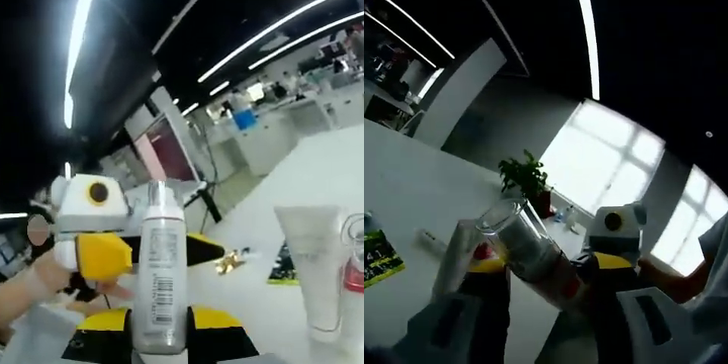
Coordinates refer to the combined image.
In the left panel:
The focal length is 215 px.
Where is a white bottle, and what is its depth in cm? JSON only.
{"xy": [162, 274], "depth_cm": 11.1}
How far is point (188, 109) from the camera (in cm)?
480.1
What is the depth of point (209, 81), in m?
4.421
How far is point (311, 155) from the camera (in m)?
0.670
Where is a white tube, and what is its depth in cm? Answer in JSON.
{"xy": [311, 269], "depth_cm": 14.7}
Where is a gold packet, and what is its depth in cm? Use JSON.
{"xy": [231, 262], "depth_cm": 44.4}
